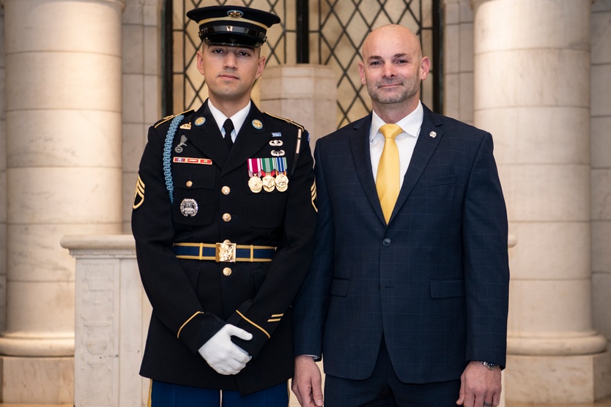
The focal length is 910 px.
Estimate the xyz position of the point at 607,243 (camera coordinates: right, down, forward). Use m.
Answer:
(2.54, 0.34, 7.66)

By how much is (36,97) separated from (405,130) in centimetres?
455

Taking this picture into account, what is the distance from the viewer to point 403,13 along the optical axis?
8.42 metres

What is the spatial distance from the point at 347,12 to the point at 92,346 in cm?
438

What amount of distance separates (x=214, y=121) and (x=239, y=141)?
0.11m

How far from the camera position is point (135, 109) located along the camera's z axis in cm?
802

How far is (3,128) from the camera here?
7714 mm

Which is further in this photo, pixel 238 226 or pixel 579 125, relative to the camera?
pixel 579 125

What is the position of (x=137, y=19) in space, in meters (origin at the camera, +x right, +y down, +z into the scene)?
(-1.46, -1.60, 7.96)

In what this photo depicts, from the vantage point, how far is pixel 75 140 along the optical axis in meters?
6.95

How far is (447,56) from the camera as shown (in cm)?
811

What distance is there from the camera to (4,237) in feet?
25.2

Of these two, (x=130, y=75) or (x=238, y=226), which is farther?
(x=130, y=75)

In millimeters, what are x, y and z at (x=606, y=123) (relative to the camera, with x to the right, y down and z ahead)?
(2533, -674, 7653)

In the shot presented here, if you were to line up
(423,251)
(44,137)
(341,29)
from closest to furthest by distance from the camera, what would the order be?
1. (423,251)
2. (44,137)
3. (341,29)

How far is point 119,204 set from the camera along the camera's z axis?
7.23m

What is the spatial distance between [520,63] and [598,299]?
218 centimetres

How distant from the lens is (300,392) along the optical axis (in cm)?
304

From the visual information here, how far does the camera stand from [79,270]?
540cm

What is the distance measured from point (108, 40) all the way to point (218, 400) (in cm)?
468

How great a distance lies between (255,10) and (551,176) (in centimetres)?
433

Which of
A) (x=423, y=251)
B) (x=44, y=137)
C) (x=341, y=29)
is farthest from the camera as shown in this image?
(x=341, y=29)
